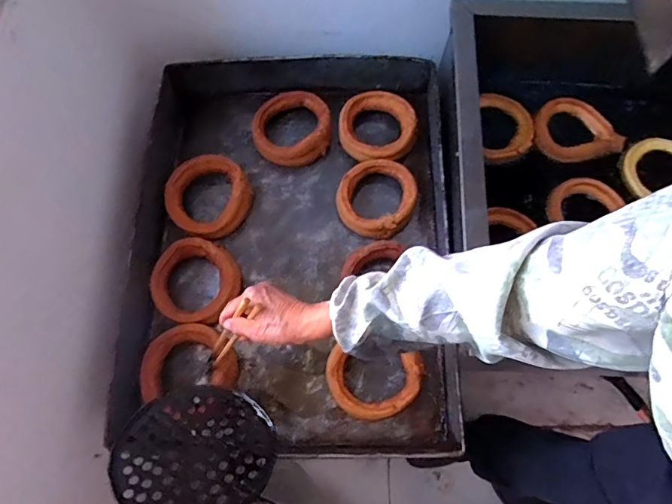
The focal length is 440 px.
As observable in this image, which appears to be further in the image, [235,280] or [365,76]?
[365,76]

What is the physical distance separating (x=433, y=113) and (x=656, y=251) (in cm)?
72.1

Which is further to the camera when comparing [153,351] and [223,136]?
[223,136]

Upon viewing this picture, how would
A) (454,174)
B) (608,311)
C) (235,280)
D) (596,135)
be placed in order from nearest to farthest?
(608,311) < (454,174) < (235,280) < (596,135)

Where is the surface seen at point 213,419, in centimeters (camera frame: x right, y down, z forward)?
(-18.4, 25.1, 66.5)

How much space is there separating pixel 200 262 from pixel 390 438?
500 mm

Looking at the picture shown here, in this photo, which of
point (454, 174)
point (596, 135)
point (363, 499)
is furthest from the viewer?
point (363, 499)

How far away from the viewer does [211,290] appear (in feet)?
2.94

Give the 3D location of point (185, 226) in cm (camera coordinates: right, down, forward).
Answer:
(-30.5, -5.1, 89.7)

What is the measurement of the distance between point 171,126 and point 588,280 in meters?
0.95

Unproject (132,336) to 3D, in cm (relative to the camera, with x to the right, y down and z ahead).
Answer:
(-46.8, 19.5, 102.1)

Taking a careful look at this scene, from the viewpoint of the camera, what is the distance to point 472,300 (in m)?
0.38

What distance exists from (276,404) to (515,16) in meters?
0.86

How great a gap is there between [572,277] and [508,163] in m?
0.67

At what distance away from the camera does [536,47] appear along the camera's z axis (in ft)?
2.96

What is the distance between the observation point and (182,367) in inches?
33.10

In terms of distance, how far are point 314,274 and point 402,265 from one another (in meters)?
0.45

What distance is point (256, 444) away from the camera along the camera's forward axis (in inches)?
25.18

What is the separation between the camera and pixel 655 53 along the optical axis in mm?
391

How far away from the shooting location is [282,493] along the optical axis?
124.2cm

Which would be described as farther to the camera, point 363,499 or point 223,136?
point 363,499

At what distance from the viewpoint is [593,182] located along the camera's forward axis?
0.92 metres

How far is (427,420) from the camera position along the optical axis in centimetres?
82.4
